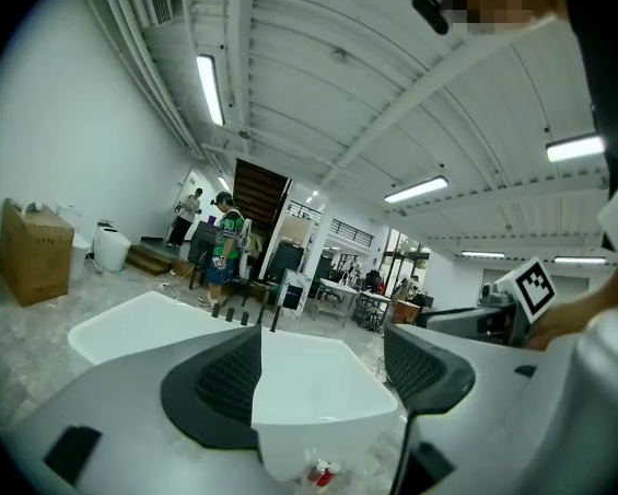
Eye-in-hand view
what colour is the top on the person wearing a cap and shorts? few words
Mostly green
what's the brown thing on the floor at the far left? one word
Box
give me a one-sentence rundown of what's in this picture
A wide-angle view past gripper jaws shows a white basin up close, with people, desks and bright ceiling lights in a large workshop-like room behind it.
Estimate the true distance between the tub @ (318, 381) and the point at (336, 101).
Approx. 8.3 feet
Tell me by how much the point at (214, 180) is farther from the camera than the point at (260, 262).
Approx. 5.7 feet
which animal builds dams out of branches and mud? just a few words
The beaver
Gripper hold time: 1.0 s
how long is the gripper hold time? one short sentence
The gripper hold time is 1.0 s.
